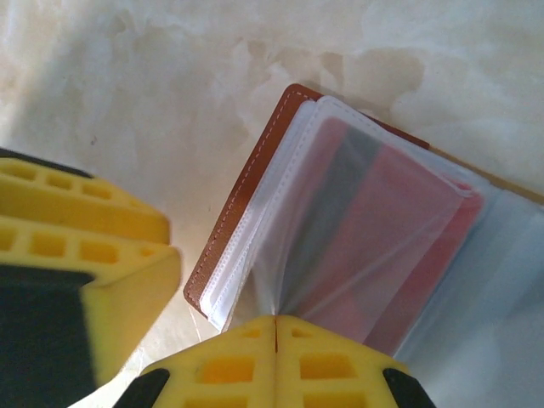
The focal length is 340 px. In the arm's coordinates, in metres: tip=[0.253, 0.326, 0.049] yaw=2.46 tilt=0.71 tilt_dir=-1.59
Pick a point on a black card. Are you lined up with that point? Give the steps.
Black card: at (336, 204)
Going straight down, the gripper lands at: (315, 311)
Gap right in the image: about 0.008 m
Gap up in the image: about 0.039 m
Image right, in the arm's axes = (cos(yaw), sin(yaw)) = (cos(2.46), sin(2.46)) = (-0.777, 0.630)
Image up, in the arm's axes = (-sin(yaw), cos(yaw)) = (-0.630, -0.777)
Move = gap right * image right + gap up * image up = 0.008 * (-0.777, 0.630) + 0.039 * (-0.630, -0.777) = (-0.031, -0.025) m
New position = tip + move = (0.253, 0.326) + (-0.031, -0.025) = (0.222, 0.301) m
Distance to move = sqrt((-0.031)^2 + (-0.025)^2) = 0.040 m
Lined up (within 0.02 m)? 0.040 >= 0.02, so no
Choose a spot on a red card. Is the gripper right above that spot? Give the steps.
Red card: at (399, 212)
Going straight down, the gripper lands at: (315, 311)
Gap right in the image: about 0.030 m
Gap up in the image: about 0.035 m
Image right, in the arm's axes = (cos(yaw), sin(yaw)) = (cos(2.46), sin(2.46)) = (-0.777, 0.630)
Image up, in the arm's axes = (-sin(yaw), cos(yaw)) = (-0.630, -0.777)
Move = gap right * image right + gap up * image up = 0.030 * (-0.777, 0.630) + 0.035 * (-0.630, -0.777) = (-0.045, -0.008) m
New position = tip + move = (0.253, 0.326) + (-0.045, -0.008) = (0.208, 0.318) m
Distance to move = sqrt((-0.045)^2 + (-0.008)^2) = 0.046 m
Lined up (within 0.02 m)? 0.046 >= 0.02, so no
